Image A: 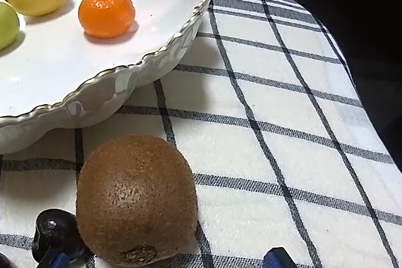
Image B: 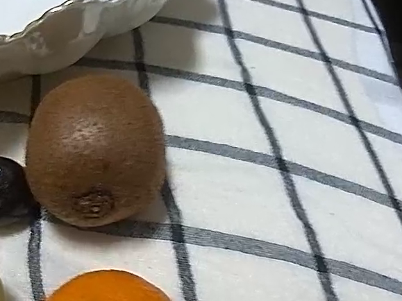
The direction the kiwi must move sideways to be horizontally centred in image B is right.
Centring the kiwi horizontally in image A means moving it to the right.
